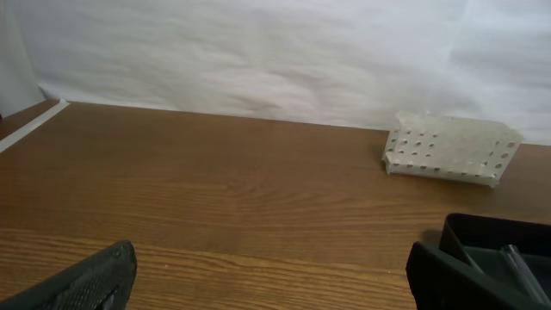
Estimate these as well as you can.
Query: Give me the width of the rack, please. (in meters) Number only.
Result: 0.104
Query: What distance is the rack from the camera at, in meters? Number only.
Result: 0.441
